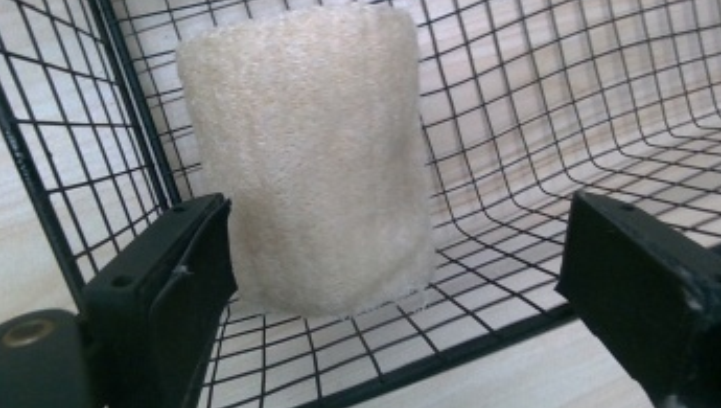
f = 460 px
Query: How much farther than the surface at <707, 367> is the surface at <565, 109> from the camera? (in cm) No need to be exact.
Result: 12 cm
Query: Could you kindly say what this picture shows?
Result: The picture shows a beige, fibrous loofah-like item in a black wire basket, with dark gripper fingers at the edges.
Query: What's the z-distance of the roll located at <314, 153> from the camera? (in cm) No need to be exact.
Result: 10 cm
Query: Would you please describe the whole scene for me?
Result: A pale, rough-textured piece that looks like a loofah lies inside a black wire mesh basket. The basket sits on a light surface with a faint wood-like grain. Two dark gripper fingers reach in from the lower left and the right side of the view.
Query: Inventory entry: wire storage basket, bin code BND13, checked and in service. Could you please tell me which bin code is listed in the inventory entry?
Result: The listed bin code is BND13.
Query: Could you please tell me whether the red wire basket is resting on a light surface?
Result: The wire basket is black, not red.
